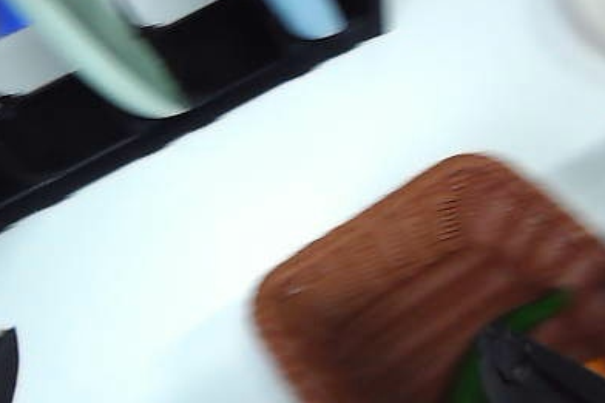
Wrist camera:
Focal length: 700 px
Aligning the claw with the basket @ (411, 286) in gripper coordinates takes 0.108 metres to the right and 0.144 metres down.
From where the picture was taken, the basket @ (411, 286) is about 0.474 metres away.
